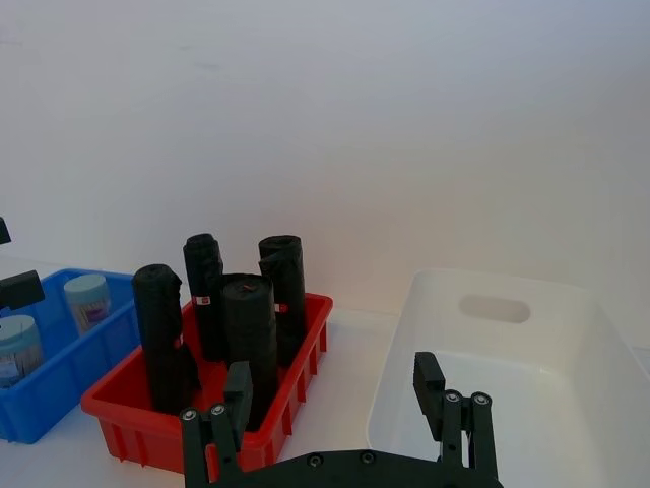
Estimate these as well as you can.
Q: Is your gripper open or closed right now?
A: My gripper is open, with its two fingers spread apart.
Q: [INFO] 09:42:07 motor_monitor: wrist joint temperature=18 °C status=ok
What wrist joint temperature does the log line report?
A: 18 °C
Q: what is distance of the spot at pixel <158, 283> to the camera
A: approximately 35.9 centimeters
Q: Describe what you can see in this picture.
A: Black rolls stand in a red basket between a blue basket holding jars with pale blue lids and an empty white bin, with black gripper fingers in the foreground.
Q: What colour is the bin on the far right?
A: White
Q: For this image, is the spot at pixel <159, 448> less than 17 centimeters away from the camera? True or false?
A: false
Q: Camera-to-spot at pixel <62, 196> range?
A: approximately 70.4 centimeters
Q: i need the depth for the back jar seen at <87, 299>
A: approximately 51.4 centimeters
